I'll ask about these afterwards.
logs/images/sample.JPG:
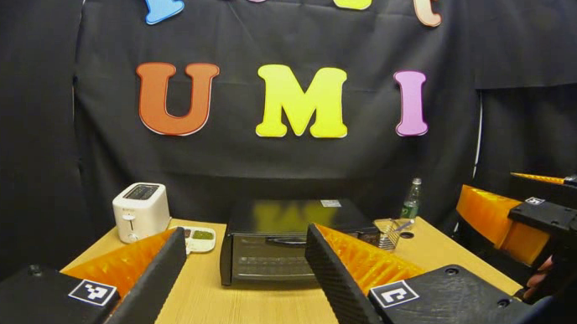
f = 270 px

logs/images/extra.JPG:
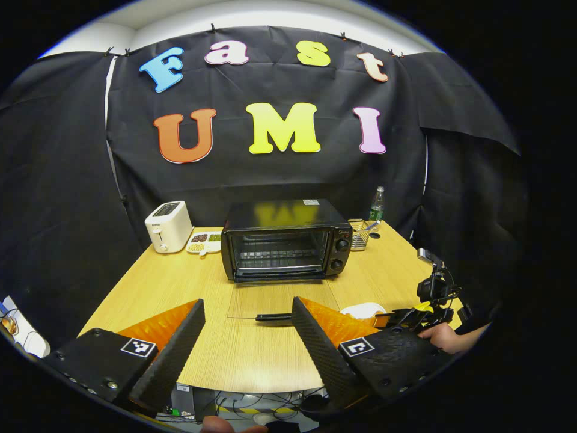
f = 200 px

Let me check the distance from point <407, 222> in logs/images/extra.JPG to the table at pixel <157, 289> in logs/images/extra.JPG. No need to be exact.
50 inches

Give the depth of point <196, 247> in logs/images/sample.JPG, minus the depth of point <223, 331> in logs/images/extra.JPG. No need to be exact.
13 inches

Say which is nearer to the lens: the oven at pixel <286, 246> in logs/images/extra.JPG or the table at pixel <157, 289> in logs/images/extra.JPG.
The table

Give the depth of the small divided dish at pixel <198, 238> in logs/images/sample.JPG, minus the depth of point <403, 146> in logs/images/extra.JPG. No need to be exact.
-6 inches

